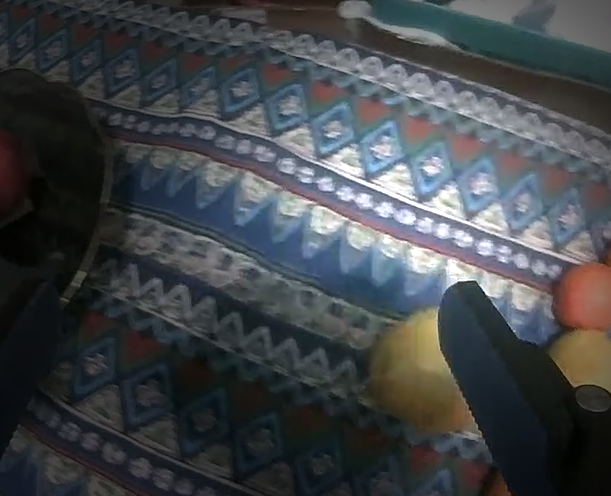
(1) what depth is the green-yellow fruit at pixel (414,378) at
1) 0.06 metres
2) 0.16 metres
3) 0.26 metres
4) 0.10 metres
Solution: 3) 0.26 metres
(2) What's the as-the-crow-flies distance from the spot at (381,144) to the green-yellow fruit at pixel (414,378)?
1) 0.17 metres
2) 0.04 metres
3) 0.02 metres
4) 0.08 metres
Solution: 1) 0.17 metres
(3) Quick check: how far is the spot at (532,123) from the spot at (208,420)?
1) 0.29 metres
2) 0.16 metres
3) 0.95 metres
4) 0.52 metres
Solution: 1) 0.29 metres
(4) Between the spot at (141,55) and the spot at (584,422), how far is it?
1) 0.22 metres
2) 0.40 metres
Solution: 2) 0.40 metres
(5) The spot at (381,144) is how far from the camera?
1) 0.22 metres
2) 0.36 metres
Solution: 2) 0.36 metres
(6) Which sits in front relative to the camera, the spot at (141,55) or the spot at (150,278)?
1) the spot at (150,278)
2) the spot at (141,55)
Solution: 1) the spot at (150,278)
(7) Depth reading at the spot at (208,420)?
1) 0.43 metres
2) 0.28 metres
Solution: 2) 0.28 metres
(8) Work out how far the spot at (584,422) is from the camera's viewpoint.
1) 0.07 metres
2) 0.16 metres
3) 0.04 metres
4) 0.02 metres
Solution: 1) 0.07 metres
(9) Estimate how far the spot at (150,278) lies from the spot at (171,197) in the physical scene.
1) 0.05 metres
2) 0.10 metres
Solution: 1) 0.05 metres
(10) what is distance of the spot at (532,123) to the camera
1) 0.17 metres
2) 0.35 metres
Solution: 2) 0.35 metres
